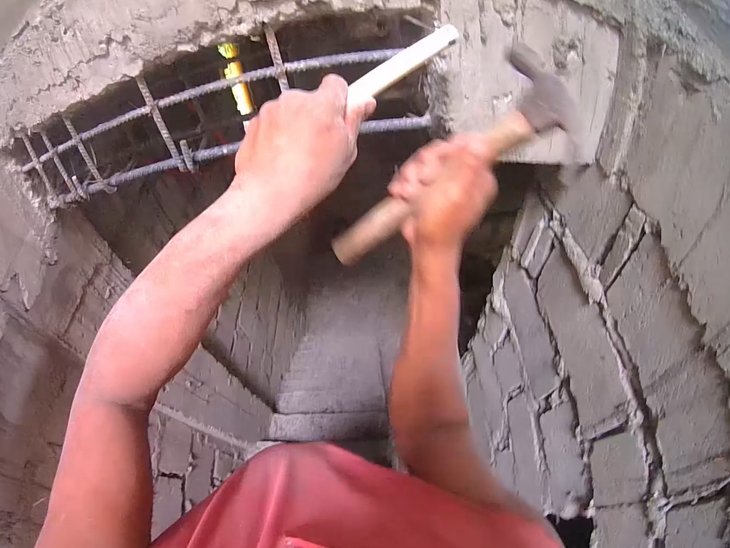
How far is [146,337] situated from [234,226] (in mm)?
112

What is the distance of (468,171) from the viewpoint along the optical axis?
0.272 m

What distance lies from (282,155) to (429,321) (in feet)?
0.727

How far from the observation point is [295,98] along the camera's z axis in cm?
23.1

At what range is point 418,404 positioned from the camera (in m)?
0.360

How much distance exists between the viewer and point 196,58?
0.425 meters

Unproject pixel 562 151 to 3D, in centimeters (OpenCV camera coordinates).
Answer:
(32.9, -19.4, 44.5)

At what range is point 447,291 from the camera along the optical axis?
334mm

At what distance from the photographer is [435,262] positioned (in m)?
0.320

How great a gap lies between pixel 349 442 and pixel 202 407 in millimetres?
871

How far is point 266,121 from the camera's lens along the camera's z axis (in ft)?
0.771

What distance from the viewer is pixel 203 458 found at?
1.047 metres

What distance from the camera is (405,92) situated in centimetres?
51.2

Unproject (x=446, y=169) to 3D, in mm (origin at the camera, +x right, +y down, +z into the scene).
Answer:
(77, -95, 289)

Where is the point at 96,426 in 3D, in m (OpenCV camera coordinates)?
(-0.194, 0.117, 0.166)
